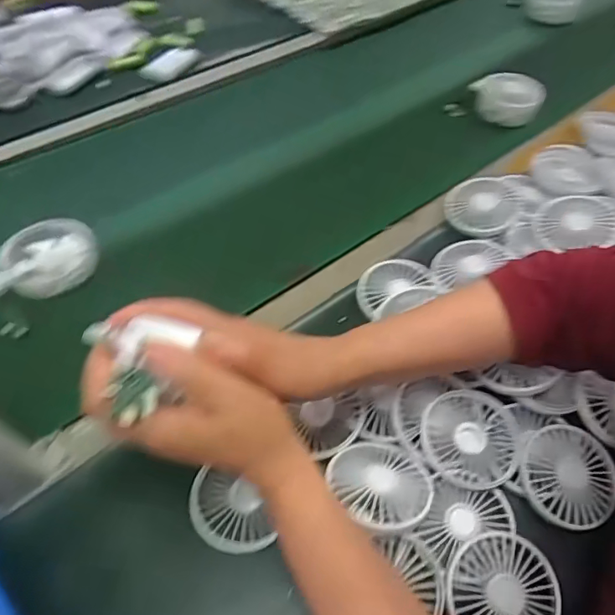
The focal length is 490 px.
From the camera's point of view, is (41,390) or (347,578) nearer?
(347,578)

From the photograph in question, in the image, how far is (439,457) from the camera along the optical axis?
1.338ft

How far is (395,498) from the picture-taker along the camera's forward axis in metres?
0.373

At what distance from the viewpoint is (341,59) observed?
2.813 ft

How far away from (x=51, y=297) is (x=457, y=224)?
18.10 inches

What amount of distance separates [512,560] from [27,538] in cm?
37.7

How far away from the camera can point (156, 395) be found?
27.6 cm

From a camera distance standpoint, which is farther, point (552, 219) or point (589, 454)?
point (552, 219)

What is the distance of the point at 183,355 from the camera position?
0.282 meters

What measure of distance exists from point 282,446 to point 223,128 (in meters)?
0.617

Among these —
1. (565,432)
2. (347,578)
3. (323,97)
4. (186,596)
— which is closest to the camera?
(347,578)

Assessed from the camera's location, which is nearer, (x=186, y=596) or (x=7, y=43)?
(x=186, y=596)

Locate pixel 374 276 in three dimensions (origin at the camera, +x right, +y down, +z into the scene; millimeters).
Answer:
(75, -33, 528)

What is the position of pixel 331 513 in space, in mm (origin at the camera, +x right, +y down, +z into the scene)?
(16, 132, 304)

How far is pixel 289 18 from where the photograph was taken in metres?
0.912

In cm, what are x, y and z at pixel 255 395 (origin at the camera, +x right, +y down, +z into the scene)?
(-3.1, 5.4, 29.7)

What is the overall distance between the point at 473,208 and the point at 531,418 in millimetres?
261

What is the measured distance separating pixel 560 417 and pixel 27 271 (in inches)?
22.24

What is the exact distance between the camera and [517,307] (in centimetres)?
36.4

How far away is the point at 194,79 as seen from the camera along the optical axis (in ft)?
2.595

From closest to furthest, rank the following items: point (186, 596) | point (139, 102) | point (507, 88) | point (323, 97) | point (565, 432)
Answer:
1. point (186, 596)
2. point (565, 432)
3. point (507, 88)
4. point (139, 102)
5. point (323, 97)

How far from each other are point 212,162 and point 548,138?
506 millimetres

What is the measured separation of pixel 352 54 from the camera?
854 mm
